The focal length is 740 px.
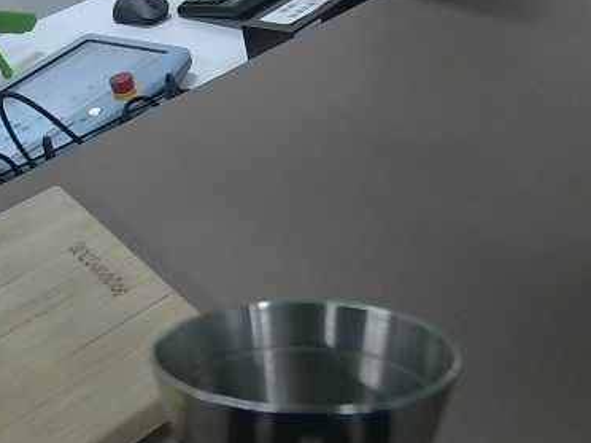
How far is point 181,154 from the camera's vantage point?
1.909 feet

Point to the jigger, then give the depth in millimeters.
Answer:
(305,423), 144 millimeters

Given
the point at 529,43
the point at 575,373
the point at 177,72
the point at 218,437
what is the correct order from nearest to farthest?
the point at 218,437
the point at 575,373
the point at 529,43
the point at 177,72

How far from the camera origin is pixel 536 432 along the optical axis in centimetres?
33.3

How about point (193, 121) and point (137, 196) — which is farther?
point (193, 121)

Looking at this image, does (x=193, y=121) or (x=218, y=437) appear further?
(x=193, y=121)

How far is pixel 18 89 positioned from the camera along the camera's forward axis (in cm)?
94.3

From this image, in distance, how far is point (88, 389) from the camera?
368 millimetres

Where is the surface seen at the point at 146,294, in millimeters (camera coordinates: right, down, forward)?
(-86, 42, 421)

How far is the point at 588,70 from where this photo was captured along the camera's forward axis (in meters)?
0.588

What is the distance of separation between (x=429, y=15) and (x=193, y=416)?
2.105 ft

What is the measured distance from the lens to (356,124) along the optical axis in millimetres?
578

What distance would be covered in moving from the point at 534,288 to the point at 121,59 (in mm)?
711

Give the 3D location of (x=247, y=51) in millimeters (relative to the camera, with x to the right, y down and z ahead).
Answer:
(-60, -210, 910)

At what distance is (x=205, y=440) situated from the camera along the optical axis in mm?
155

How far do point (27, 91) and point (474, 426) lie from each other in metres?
0.778

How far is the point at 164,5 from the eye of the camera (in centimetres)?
116.0

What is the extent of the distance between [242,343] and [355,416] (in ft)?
0.193
